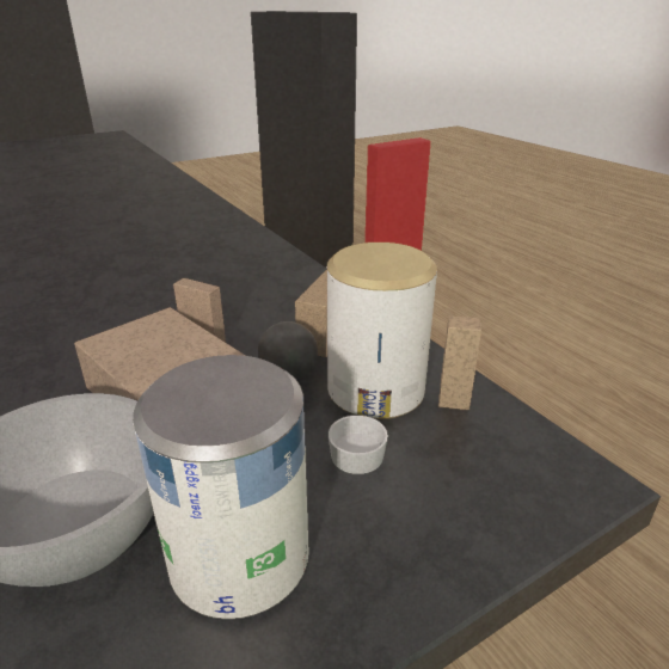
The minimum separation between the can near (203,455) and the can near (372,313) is 98 mm.
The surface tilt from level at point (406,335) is 90 deg.
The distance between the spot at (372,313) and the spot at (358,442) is 89 mm.
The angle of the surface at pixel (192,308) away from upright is 0 deg.
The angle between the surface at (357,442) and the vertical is 90 deg.
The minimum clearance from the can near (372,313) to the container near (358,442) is 16 mm.
